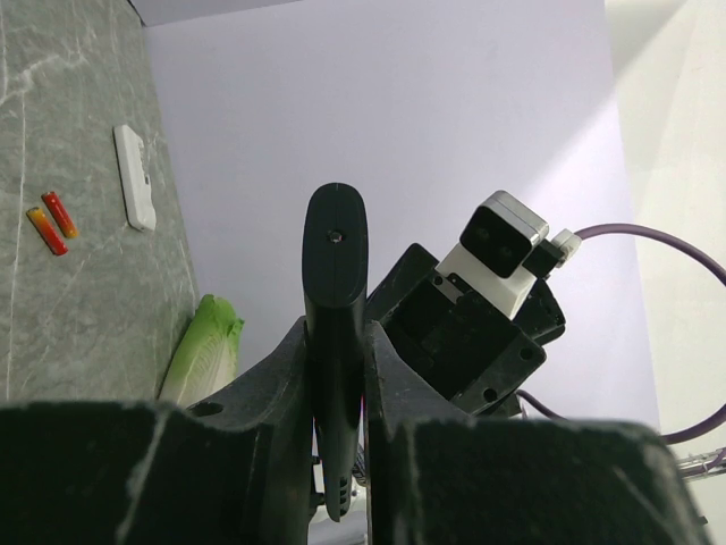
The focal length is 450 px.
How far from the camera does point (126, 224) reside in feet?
1.751

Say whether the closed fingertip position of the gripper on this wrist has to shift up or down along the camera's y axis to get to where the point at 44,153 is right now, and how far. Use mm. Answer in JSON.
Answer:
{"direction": "up", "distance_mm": 127}

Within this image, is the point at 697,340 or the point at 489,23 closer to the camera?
the point at 489,23

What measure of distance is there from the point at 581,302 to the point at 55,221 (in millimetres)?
887

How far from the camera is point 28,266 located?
0.342 m

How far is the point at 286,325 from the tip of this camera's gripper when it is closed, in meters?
0.684

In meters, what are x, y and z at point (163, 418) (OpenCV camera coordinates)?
(-0.016, 0.012, 0.037)

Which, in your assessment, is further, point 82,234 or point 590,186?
point 590,186

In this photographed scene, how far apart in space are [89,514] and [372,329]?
10.3cm

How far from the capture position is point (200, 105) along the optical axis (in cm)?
80.4

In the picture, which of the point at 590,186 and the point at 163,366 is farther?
the point at 590,186

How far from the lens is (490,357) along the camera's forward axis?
257 millimetres

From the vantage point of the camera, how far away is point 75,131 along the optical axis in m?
0.458

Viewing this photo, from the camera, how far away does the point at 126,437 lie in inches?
1.30

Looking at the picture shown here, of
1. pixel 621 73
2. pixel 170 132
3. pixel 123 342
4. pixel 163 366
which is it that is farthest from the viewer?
pixel 621 73

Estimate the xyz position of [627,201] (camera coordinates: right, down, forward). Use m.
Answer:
(0.529, -0.147, 0.874)

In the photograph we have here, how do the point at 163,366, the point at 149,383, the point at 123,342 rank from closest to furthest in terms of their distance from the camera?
the point at 123,342 < the point at 149,383 < the point at 163,366

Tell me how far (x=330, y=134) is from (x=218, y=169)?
21.5cm

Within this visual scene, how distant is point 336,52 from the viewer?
824 mm

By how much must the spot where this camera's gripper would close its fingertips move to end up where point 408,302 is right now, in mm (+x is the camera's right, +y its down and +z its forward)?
(35, -1, 124)

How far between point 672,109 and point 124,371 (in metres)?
1.118

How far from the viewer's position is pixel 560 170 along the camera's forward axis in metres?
0.859

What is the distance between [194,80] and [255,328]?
0.467 metres

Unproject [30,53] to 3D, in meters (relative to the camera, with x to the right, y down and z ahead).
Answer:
(-0.306, -0.204, 0.405)

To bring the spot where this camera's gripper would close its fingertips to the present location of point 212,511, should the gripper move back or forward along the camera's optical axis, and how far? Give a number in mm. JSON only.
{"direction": "back", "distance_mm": 100}

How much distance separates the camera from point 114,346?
442 mm

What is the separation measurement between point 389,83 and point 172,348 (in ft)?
1.967
